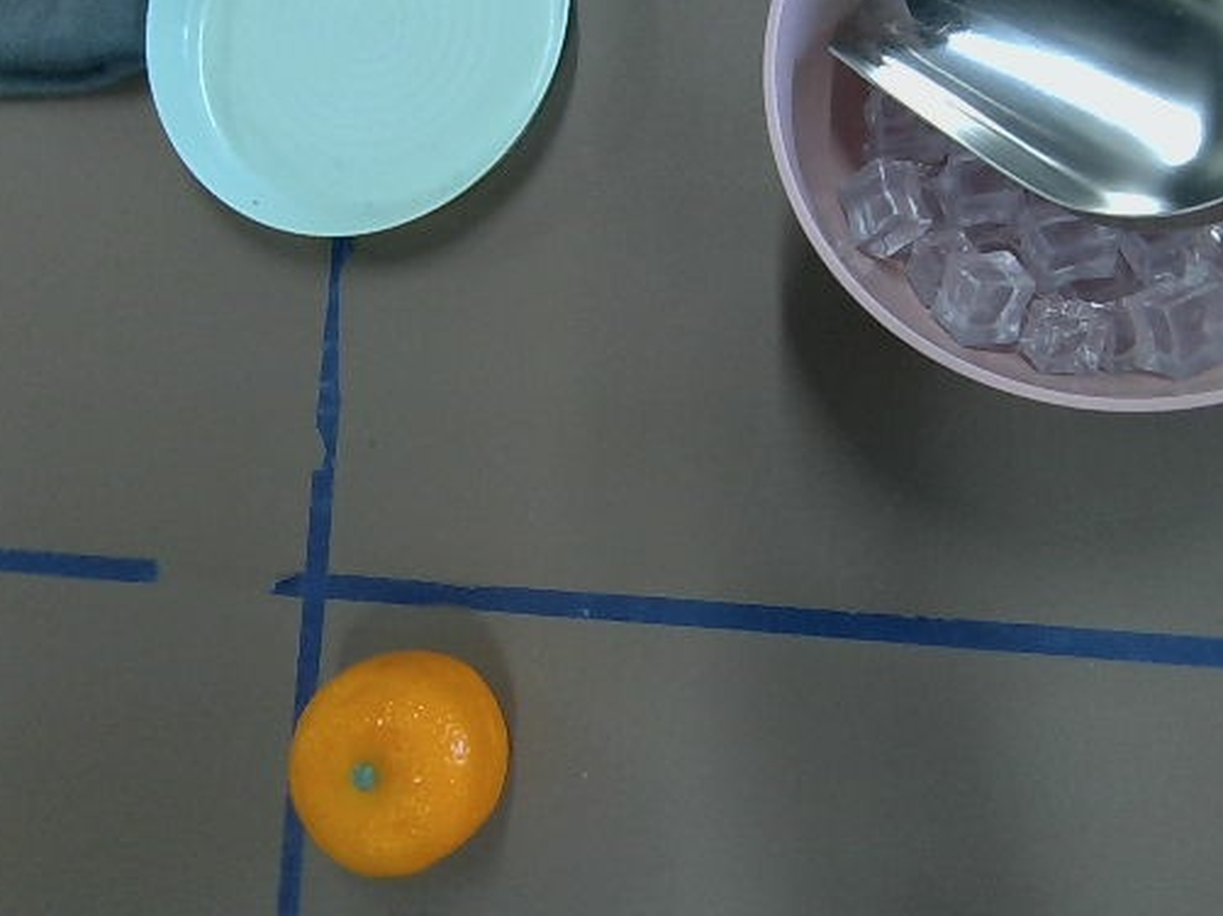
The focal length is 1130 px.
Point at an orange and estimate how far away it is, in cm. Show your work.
Pixel: (400, 746)
Edges: (353, 669), (446, 854)
Apparent size = sqrt((446 - 353)^2 + (854 - 669)^2) = 207 px
Physical size ≈ 7.1 cm
Depth = focal length * physical size / apparent size = 1130 * 7.1 / 207 = 38.8 cm
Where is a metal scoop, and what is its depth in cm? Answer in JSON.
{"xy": [1136, 52], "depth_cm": 33.1}
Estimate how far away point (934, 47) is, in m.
0.364
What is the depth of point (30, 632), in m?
0.477
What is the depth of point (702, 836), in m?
0.408
